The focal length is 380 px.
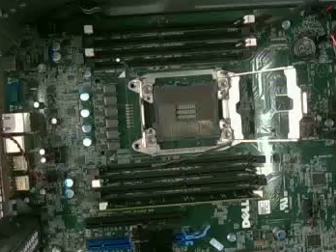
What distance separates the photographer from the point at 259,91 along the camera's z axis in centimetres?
36.0

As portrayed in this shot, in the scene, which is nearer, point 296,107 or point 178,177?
point 296,107

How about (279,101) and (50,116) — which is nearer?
(50,116)

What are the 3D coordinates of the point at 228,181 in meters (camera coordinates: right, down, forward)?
(0.055, 0.051, 0.356)

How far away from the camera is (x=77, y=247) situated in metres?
0.344

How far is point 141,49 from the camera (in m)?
0.345

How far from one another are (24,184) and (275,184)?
22.9 centimetres

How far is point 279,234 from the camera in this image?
36.5 cm

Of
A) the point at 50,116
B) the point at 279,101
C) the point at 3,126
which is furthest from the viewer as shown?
the point at 279,101

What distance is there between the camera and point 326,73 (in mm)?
367

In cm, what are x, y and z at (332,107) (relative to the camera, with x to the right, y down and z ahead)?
(15.2, -1.7, 36.7)

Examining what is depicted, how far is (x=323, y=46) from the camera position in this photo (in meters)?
0.366

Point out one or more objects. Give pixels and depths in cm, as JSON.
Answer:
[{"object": "empty CPU socket", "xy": [184, 106], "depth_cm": 35.1}, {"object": "motherboard", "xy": [211, 183], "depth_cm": 35.4}]

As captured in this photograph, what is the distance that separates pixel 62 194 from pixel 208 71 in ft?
0.573

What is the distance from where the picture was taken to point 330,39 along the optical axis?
0.365 metres

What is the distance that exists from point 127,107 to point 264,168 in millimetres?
138

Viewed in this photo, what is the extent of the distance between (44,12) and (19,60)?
5.4 centimetres

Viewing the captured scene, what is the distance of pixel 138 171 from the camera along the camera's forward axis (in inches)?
13.69
